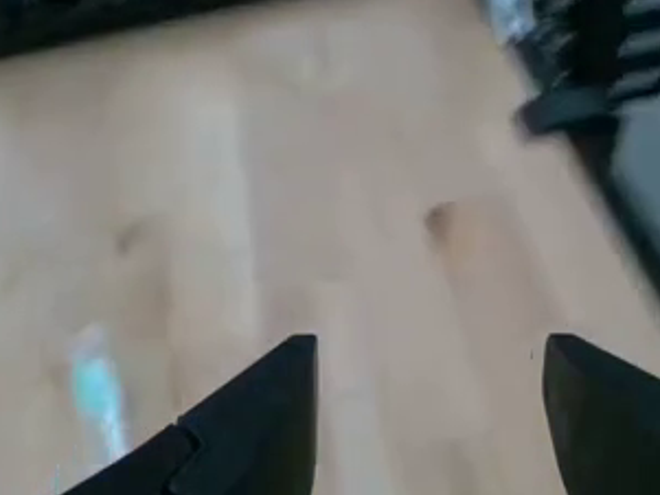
By what amount is pixel <441, 167> deeper than pixel <479, 366> (cm)? Reply in plain English. About 8.8 centimeters.
By what amount is pixel <64, 228> deeper than pixel <139, 380> (cm)? Reply in plain English. About 7.7 centimeters.
By what amount is pixel <376, 31> deeper than pixel <579, 259> (cm)? Reply in plain English. About 15.9 centimeters.
In three-dimensional space, how far apart are pixel <376, 31> and pixel <615, 182> (cm)? Reply in plain English. About 21.8 centimeters apart.
